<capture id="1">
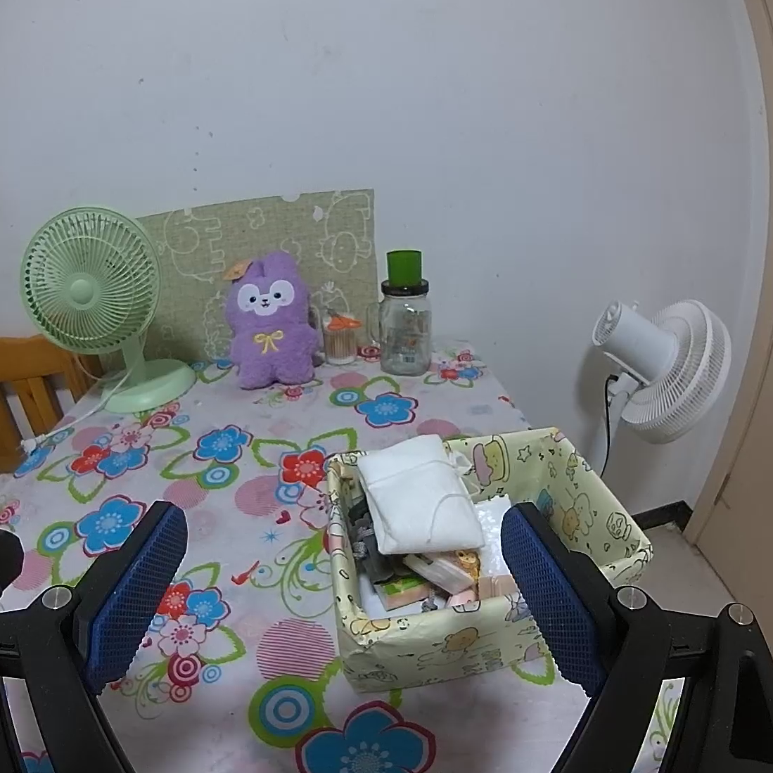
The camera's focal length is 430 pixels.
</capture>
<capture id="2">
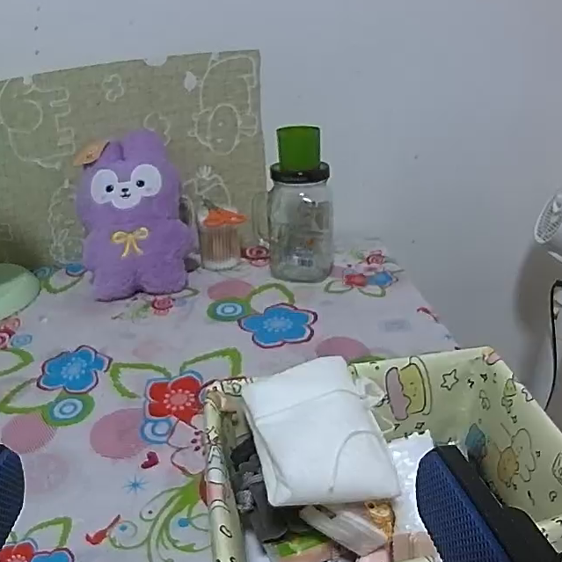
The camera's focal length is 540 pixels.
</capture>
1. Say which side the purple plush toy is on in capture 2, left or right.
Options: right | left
left
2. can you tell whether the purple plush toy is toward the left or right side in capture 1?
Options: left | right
left
